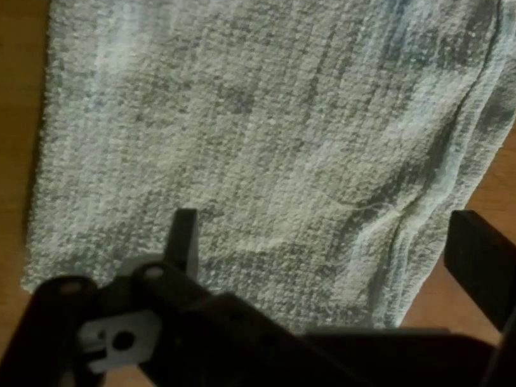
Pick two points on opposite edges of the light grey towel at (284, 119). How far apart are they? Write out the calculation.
Actual span ≈ 20.5 cm
Opposite edges: (45, 96), (502, 141)
Apparent span = √((502 − 45)² + (141 − 96)²) = 459 px
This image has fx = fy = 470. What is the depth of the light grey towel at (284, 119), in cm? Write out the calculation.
Depth = focal length × actual span ÷ apparent span = 470 × 20.5 ÷ 459 = 21.0 cm
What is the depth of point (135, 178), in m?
0.226
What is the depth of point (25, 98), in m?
0.221
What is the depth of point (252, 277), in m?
0.236
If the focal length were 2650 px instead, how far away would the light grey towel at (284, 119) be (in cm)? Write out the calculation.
Depth = focal length × actual span ÷ apparent span = 2650 × 20.5 ÷ 459 = 118.4 cm
